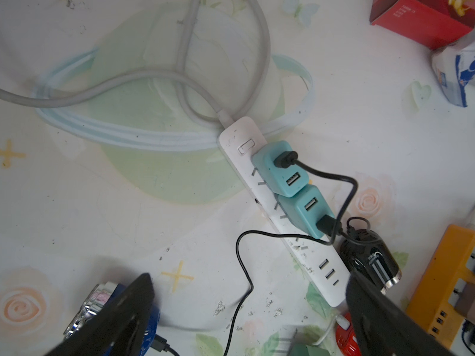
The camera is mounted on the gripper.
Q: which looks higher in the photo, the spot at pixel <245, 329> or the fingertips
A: the fingertips
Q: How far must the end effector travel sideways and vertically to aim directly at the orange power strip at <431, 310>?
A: right 23.5cm; down 18.2cm
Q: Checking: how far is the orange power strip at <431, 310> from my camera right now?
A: approximately 26.1cm
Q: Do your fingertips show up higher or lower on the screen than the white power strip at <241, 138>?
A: lower
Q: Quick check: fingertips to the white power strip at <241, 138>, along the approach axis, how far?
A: approximately 12.7cm
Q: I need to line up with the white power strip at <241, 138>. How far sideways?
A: left 1.1cm
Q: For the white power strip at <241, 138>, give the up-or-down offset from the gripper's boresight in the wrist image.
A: up 2.7cm
